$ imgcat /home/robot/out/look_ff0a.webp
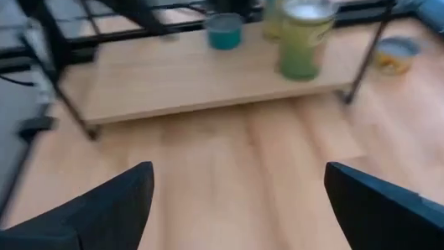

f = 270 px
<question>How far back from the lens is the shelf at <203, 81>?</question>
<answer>0.419 meters</answer>
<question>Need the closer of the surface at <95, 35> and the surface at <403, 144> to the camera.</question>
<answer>the surface at <403, 144></answer>
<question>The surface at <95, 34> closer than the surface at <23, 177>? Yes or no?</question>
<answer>no</answer>
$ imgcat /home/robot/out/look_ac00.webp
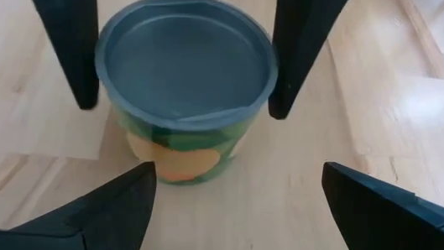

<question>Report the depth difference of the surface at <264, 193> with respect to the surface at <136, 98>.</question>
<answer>0.041 meters</answer>
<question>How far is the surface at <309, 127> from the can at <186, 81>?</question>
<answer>0.088 meters</answer>
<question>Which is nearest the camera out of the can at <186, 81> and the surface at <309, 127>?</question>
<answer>the can at <186, 81></answer>
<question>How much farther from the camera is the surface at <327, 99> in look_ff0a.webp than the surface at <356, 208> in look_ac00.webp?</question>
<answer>0.352 meters</answer>
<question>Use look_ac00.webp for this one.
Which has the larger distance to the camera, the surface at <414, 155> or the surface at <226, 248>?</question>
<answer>the surface at <414, 155></answer>
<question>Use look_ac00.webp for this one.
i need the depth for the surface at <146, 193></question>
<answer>0.093 meters</answer>
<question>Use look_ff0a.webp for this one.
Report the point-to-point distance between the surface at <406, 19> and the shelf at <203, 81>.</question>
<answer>0.484 meters</answer>
